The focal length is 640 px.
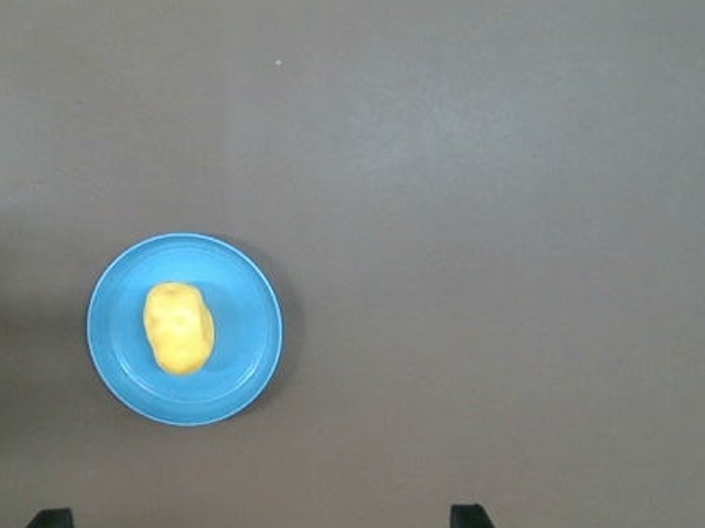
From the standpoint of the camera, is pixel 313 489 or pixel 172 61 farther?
pixel 313 489

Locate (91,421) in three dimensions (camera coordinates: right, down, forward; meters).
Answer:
(-0.277, 0.168, 0.652)

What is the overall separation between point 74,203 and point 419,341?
37.9 centimetres

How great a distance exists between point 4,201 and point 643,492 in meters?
0.735

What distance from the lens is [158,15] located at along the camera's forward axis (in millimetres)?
619

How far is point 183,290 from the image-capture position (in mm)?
606

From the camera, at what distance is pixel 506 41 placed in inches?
25.18

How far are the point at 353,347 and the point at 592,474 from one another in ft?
0.947

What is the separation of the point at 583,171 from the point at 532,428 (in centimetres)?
26.9

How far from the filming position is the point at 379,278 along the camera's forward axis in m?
0.654

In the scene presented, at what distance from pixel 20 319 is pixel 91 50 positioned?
28.6 centimetres

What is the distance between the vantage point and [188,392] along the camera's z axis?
2.107 ft

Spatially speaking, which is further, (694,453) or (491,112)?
(694,453)

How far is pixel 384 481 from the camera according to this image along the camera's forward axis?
674mm

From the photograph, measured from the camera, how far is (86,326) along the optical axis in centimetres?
64.4

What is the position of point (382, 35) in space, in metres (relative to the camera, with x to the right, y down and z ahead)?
(0.029, -0.223, 0.633)

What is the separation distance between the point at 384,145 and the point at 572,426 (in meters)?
0.352

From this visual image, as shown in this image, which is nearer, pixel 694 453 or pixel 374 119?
pixel 374 119

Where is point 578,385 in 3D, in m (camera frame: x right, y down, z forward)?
(0.234, 0.127, 0.675)

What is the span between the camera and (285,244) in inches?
25.43

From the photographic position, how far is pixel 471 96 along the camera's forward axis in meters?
0.643
